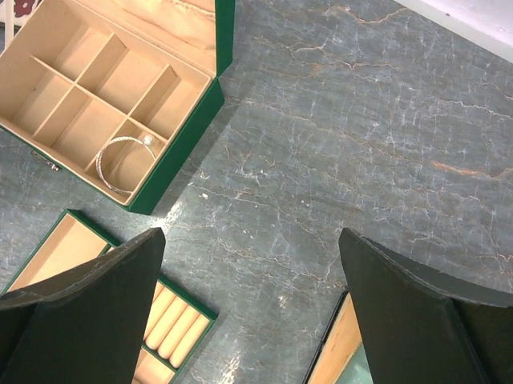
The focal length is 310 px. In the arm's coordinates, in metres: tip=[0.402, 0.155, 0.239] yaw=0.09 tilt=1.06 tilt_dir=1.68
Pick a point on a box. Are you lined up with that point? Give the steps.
Box: pixel (94, 71)
Going straight down, the gripper lands at: (258, 246)
Offset right in the picture ~ -0.201 m
Offset up in the picture ~ 0.213 m
Picture right, in the arm's axes = (cos(yaw), sin(yaw)) = (cos(0.09), sin(0.09)) = (0.996, 0.090)
Picture up, in the arm's axes = (-sin(yaw), cos(yaw)) = (-0.090, 0.996)
Move = offset right * picture right + offset up * picture up = -0.201 * (0.996, 0.090) + 0.213 * (-0.090, 0.996) = (-0.219, 0.194) m
Goal = tip + move = (0.402, 0.155) + (-0.219, 0.194) = (0.183, 0.349) m
Length of the move = sqrt((-0.219)**2 + 0.194**2) = 0.293 m
Lined up (within 0.02 m)? 0.293 >= 0.02, so no
